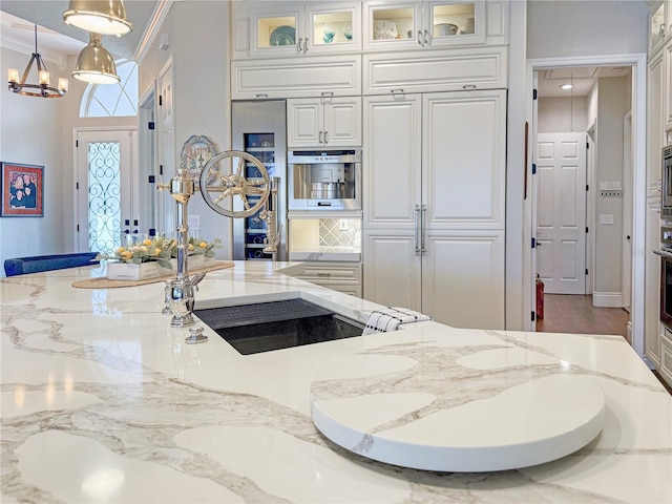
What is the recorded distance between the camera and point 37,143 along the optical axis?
698 cm

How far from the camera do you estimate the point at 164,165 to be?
509 cm

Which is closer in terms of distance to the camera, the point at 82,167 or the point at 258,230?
the point at 258,230

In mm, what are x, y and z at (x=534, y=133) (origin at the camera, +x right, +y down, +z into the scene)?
(1650, -980, 4312)

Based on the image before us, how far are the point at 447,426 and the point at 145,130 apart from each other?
5.78 meters

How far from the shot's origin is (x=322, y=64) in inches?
160

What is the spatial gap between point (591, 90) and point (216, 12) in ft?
17.1

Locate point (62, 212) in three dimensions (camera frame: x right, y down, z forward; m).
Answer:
(-3.88, -0.56, 7.38)

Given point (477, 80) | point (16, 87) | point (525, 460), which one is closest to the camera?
point (525, 460)

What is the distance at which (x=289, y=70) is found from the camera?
162 inches

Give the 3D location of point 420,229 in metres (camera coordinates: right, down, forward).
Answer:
(0.65, -0.17, 3.97)

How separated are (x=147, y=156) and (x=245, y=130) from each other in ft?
6.33

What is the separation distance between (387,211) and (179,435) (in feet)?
11.2

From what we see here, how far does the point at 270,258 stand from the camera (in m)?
4.26

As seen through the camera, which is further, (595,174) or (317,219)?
(595,174)

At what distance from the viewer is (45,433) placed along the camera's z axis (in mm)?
736

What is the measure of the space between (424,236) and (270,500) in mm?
3510

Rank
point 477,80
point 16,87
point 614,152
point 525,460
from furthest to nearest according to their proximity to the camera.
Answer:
point 614,152 > point 16,87 > point 477,80 > point 525,460

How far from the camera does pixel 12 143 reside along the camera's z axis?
21.7ft

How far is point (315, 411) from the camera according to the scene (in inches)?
29.1

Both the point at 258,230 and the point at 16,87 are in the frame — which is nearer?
the point at 258,230

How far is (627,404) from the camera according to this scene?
2.69ft

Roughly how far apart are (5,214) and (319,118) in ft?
15.5
